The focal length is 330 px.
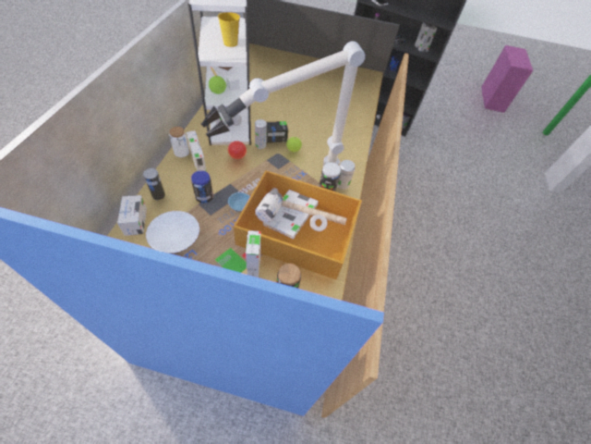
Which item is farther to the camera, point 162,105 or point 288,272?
point 162,105

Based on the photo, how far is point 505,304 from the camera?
6.805ft

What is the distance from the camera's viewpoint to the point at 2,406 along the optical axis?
1539 millimetres

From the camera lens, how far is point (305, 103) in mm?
1840

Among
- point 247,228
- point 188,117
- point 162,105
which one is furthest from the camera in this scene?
point 188,117

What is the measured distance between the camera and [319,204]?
4.541 ft

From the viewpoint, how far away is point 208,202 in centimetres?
136.4

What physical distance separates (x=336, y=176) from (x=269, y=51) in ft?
4.137

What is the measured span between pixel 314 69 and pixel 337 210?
536mm

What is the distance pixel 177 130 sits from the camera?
1428mm

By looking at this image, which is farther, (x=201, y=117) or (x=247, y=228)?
(x=201, y=117)

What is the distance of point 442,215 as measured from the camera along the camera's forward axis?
2.465 m

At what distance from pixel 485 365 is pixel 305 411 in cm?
106.0

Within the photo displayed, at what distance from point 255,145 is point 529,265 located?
2.013 meters

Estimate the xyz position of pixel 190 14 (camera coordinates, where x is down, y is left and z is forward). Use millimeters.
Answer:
(-693, 350, 1118)

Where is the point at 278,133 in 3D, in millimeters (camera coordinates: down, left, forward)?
(-418, 81, 1586)

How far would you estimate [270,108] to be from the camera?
1.783 meters
